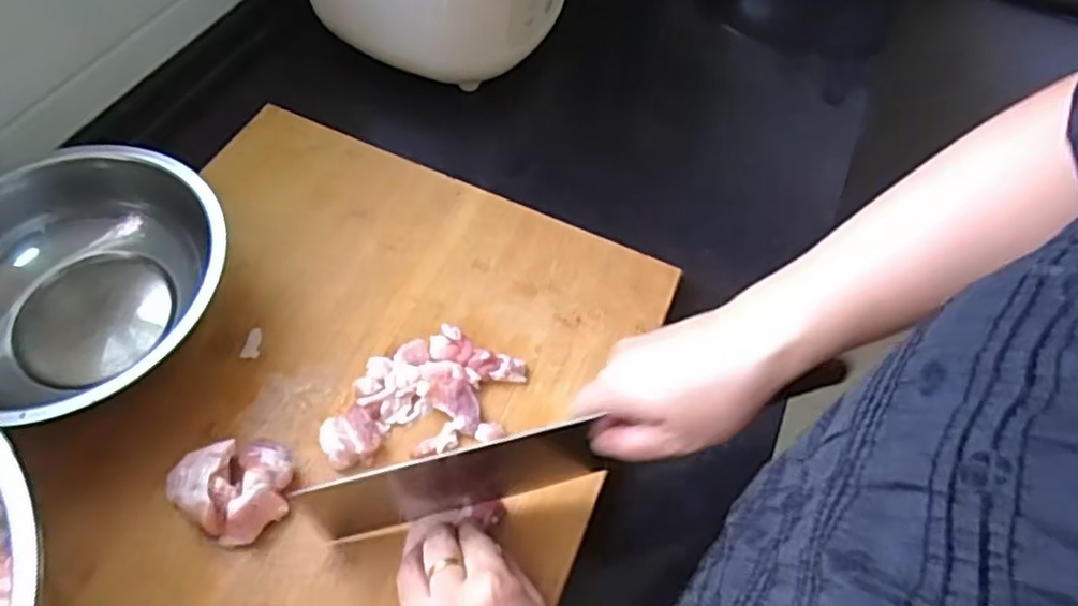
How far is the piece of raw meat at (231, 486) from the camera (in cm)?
42.6
